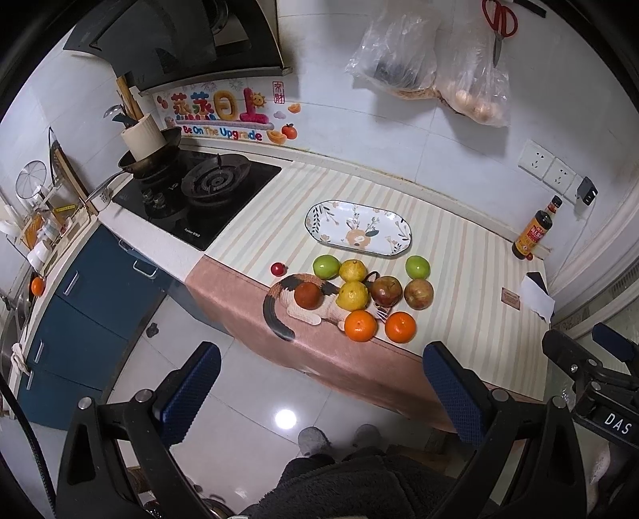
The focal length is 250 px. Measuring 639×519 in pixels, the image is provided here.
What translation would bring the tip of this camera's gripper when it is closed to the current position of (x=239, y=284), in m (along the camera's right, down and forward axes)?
(-0.188, -0.004, 0.410)

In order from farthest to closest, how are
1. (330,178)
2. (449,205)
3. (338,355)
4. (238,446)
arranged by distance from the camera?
(238,446) → (330,178) → (449,205) → (338,355)

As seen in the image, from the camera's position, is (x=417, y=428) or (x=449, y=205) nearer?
(x=449, y=205)

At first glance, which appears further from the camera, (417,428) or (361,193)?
(417,428)

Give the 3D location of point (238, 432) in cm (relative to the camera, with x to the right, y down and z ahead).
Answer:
(-40.4, 78.8, 96.3)

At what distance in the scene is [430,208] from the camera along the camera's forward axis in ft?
2.217

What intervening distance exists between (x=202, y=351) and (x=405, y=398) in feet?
1.552

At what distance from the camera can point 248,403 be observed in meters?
1.047

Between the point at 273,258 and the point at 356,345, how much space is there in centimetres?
27.9

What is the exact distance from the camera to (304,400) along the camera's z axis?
106.6 centimetres

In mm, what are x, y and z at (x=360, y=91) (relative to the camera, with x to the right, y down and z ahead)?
(102, -472, 510)

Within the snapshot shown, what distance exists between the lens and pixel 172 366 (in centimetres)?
111.6

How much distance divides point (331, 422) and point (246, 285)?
0.860 metres

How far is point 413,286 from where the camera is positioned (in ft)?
1.585

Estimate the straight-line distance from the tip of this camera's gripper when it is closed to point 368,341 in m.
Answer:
0.370

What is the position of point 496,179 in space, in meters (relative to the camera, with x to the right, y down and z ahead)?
(0.484, -0.254, 0.516)

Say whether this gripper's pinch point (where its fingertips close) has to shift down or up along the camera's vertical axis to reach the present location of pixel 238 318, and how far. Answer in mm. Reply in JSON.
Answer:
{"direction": "down", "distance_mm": 71}

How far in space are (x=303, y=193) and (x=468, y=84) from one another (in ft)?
1.763

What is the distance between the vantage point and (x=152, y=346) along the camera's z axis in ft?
3.828

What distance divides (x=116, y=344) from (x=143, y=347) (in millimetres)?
198

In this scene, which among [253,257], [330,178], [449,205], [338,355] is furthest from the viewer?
[330,178]

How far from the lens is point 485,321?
484mm

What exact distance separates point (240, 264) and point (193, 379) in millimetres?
511

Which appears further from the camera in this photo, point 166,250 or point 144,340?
point 144,340

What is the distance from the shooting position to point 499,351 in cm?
44.2

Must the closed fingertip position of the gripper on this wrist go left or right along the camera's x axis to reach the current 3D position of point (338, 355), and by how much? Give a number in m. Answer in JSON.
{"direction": "right", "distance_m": 0.034}

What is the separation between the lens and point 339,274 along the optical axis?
1.736 feet
